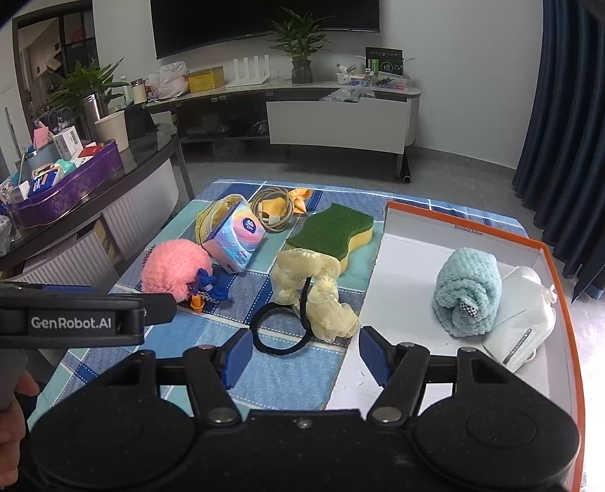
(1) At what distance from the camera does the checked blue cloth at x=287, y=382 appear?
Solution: Approximately 226 mm.
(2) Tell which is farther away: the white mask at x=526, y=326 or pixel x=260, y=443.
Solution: The white mask at x=526, y=326 is the more distant one.
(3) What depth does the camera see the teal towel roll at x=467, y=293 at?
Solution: Depth: 213 mm.
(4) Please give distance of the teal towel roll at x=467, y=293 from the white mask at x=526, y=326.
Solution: ~78 mm
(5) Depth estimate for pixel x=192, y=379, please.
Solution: The camera is 70 mm from pixel x=192, y=379.
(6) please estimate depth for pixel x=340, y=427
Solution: That's 53 mm.
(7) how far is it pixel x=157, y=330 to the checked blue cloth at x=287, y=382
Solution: Somewhere around 152 mm.
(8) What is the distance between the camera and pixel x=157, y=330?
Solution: I'd estimate 267 mm.
